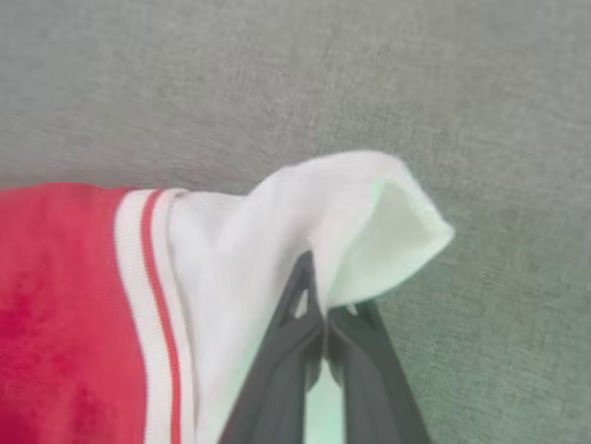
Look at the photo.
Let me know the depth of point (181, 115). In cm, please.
18.7 cm
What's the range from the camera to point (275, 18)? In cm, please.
19.0 cm
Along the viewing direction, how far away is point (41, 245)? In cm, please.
14.9 cm
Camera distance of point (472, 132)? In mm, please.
165 mm
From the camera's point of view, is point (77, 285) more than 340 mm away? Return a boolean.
false
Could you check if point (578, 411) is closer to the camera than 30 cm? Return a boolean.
true
